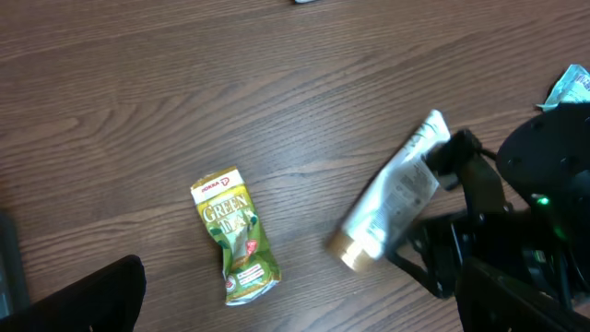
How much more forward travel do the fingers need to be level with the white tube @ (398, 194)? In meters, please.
0.230 m

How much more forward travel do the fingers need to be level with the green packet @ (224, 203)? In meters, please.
0.184 m

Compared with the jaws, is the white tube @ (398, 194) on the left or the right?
right

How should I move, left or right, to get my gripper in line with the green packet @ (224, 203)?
left

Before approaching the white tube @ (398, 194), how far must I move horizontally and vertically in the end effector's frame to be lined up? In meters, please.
right: 0.120 m and down: 0.110 m

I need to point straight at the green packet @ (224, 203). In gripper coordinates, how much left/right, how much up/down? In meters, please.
left: 0.072 m and down: 0.093 m

